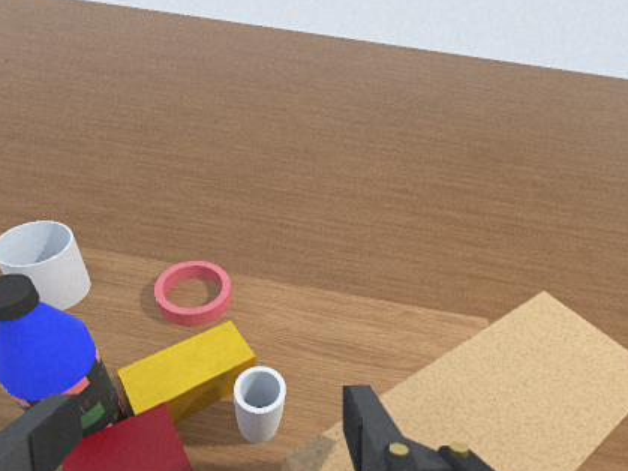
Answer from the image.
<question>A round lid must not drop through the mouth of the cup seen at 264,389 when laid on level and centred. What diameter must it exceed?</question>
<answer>1.5 inches</answer>
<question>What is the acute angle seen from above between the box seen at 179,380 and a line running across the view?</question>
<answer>36°</answer>
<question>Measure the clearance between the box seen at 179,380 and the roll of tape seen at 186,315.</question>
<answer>1.8 inches</answer>
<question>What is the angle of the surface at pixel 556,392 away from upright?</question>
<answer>90°</answer>
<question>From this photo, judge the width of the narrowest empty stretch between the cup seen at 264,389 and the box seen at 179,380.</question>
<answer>0.8 inches</answer>
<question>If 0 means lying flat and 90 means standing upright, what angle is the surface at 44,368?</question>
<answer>64°</answer>
